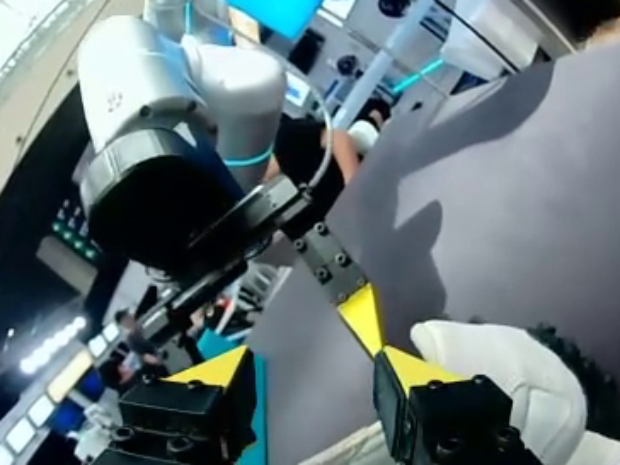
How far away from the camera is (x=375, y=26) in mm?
3546

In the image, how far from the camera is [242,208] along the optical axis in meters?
0.194

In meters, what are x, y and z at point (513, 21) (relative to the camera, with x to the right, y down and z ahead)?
(1.059, -1.084, 1.415)

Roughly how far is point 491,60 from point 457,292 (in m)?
1.930

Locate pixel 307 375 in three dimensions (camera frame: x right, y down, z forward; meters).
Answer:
(-0.004, 0.210, 0.499)

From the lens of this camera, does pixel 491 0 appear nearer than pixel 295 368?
No

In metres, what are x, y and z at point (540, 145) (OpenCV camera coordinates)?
(0.226, -0.082, 0.293)

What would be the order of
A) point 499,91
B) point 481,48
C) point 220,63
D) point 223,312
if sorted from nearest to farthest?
point 220,63
point 499,91
point 481,48
point 223,312

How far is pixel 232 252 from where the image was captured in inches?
7.96

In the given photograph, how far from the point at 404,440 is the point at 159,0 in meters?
0.627

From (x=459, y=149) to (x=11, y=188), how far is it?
6731mm

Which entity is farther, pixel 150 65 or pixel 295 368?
pixel 295 368

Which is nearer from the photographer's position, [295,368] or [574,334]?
[574,334]

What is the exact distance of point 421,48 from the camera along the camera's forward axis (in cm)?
314.4

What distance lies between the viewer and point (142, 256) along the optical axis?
182 mm

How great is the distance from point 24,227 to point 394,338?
22.315 ft

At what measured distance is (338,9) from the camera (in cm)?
361.8

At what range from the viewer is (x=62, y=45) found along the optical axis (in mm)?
4057

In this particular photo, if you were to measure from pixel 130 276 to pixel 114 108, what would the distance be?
6585 millimetres

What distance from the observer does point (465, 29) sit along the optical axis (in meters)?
1.594

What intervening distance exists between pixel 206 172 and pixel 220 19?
50.7 centimetres

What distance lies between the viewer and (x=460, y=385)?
3.24 inches

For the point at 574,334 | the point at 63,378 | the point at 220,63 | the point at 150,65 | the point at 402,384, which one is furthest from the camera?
the point at 63,378
